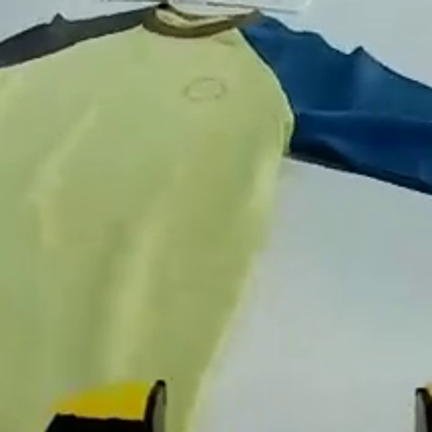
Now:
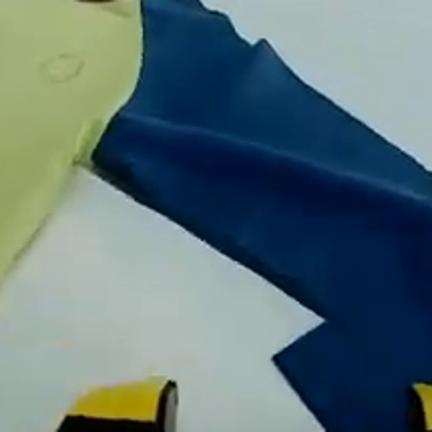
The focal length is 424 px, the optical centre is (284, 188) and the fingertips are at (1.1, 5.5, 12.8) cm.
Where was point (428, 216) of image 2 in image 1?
out of view
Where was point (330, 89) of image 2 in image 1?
[415, 74]
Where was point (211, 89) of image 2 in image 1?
[340, 85]
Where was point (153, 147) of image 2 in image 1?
[336, 130]
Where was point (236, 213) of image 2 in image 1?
[406, 162]
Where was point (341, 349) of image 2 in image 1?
out of view
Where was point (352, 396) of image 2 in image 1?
out of view
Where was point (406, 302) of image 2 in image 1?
out of view
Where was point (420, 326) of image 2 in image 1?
out of view
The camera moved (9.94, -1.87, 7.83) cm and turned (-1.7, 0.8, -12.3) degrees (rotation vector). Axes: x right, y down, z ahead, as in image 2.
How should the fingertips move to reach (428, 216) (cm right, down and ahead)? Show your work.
In image 1: out of view, so can't triangulate
Depth ≈ 20.0 cm
Right of the camera ≈ 7.1 cm
Down from the camera ≈ 1.3 cm
From the fingertips = (right, down, depth) − fingertips = (7.1, 1.3, 20.0) − (1.1, 5.5, 12.8) = (6.0, -4.2, 7.2) cm
Between the fingers? no
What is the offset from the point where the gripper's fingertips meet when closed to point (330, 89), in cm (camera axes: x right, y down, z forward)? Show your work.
In image 1: (415, 74)
Lens distortion: too large to triangulate
Depth ≈ 27.4 cm
Right of the camera ≈ 3.1 cm
Down from the camera ≈ -6.6 cm
From the fingertips = (right, down, depth) − fingertips = (3.1, -6.6, 27.4) − (1.1, 5.5, 12.8) = (2.0, -12.1, 14.6) cm
Between the fingers? no
